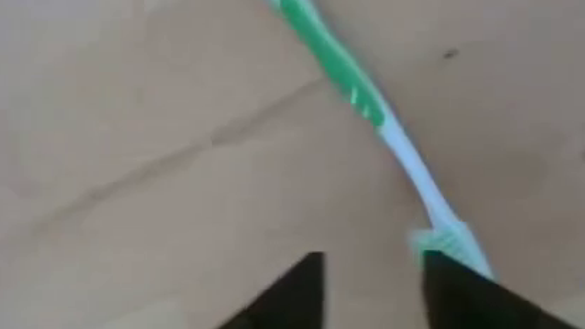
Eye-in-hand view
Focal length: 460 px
Q: Which horizontal and vertical shift centers the end effector on the green-white toothbrush near (346,91)? Measure in mm. A rough figure will do. Write numbers in words.
A: four millimetres left, thirty-three millimetres up
Q: Would the hand remain short of the green-white toothbrush near (346,91) following a 80 millimetres forward move along its axis?
A: no
